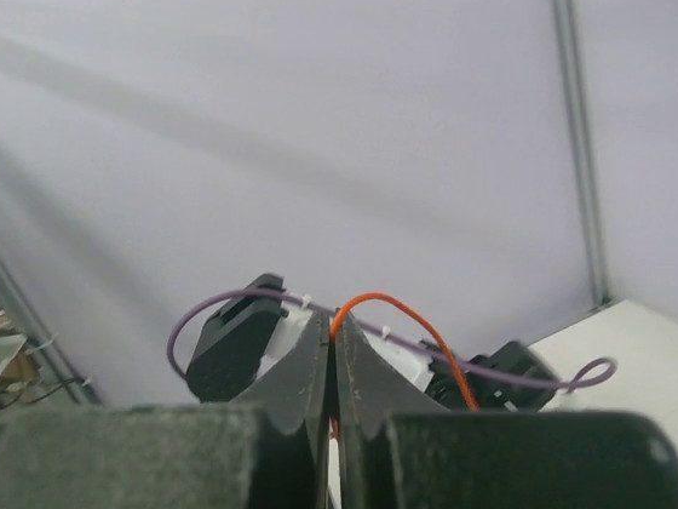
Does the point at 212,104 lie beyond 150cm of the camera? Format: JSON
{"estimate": false}

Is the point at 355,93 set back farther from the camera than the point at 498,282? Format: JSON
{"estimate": false}

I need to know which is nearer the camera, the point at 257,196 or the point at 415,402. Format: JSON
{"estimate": "point at 415,402"}

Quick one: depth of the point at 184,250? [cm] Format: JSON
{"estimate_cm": 77.9}

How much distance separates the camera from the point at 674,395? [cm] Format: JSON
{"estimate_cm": 71.7}

